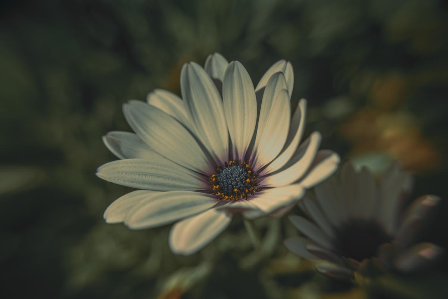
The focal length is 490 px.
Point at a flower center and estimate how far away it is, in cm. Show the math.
Pixel: (360, 239)
Edges: (333, 243), (389, 236)
Apparent size = √((389 - 333)² + (243 - 236)²) = 56 px
Physical size ≈ 1.6 cm
Depth = focal length × physical size / apparent size = 490 × 1.6 / 56 = 14.0 cm
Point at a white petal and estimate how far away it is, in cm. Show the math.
Pixel: (151, 175)
Edges: (98, 169), (206, 181)
Apparent size = √((206 - 98)² + (181 - 169)²) = 109 px
Physical size ≈ 2.8 cm
Depth = focal length × physical size / apparent size = 490 × 2.8 / 109 = 12.6 cm
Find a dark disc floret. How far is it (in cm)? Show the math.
Pixel: (234, 181)
Edges: (211, 184), (257, 178)
Apparent size = √((257 - 211)² + (184 - 178)²) = 46 px
Physical size ≈ 1.4 cm
Depth = focal length × physical size / apparent size = 490 × 1.4 / 46 = 14.9 cm
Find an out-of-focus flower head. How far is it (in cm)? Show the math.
Pixel: (363, 224)
Edges: (292, 223), (423, 223)
Apparent size = 423 - 292 = 131 px
Physical size ≈ 3.5 cm
Depth = focal length × physical size / apparent size = 490 × 3.5 / 131 = 13.1 cm
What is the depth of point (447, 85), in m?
0.212
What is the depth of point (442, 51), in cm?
21.3
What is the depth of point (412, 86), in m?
0.212
